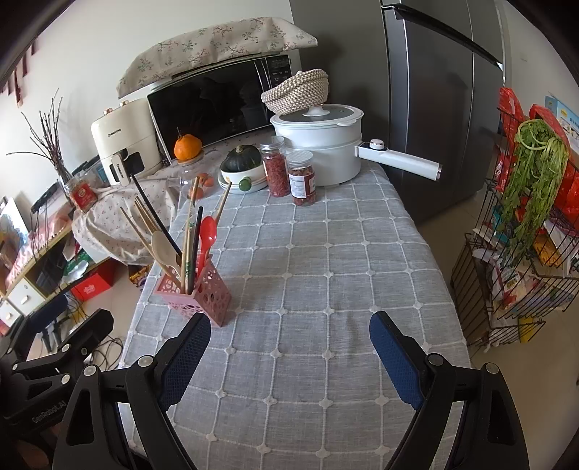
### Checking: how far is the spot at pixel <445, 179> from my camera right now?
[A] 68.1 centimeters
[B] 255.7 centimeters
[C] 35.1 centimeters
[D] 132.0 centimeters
[A]

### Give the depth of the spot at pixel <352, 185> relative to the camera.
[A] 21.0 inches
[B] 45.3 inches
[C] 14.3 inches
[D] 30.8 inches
[A]

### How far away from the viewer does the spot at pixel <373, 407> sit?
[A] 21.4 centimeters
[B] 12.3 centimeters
[A]

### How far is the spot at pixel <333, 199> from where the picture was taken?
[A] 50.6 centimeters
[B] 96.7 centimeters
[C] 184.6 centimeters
[A]

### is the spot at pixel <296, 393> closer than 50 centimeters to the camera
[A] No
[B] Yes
[B]

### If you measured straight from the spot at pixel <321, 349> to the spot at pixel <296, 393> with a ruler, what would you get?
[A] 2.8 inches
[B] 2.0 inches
[A]

